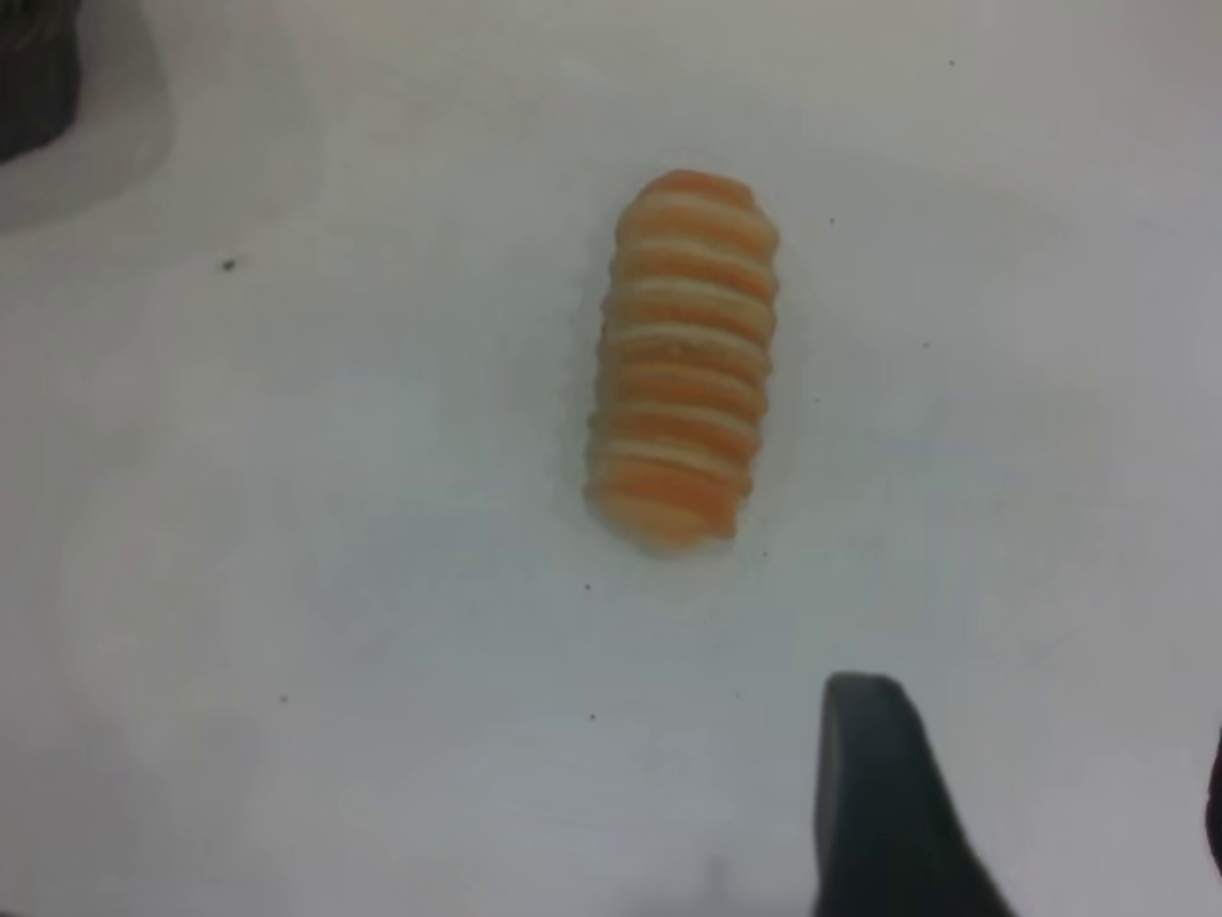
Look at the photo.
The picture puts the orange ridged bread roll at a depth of 41 cm.
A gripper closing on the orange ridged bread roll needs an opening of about 6 cm.
